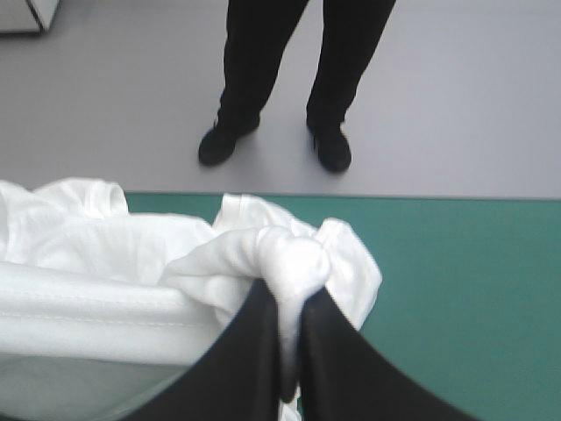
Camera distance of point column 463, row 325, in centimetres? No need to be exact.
39

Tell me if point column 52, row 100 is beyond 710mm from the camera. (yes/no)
Yes.

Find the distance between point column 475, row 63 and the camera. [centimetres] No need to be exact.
125

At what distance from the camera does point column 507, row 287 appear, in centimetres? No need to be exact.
41

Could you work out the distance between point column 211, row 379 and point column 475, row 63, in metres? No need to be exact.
1.37

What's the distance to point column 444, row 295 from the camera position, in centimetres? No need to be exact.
41

